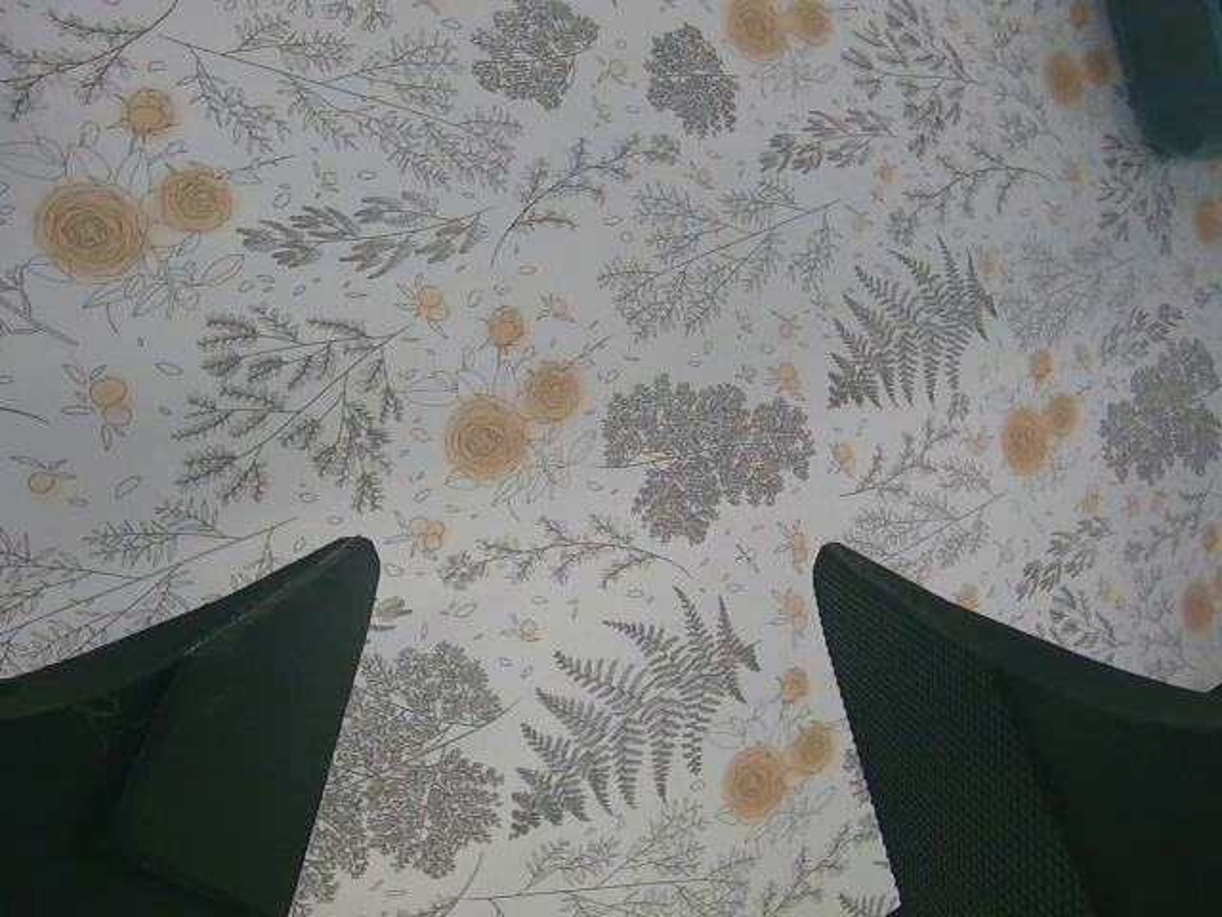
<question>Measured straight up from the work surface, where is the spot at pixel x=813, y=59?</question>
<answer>0.0 cm</answer>
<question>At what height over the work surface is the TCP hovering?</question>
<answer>21.1 cm</answer>
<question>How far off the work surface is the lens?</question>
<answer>35.1 cm</answer>
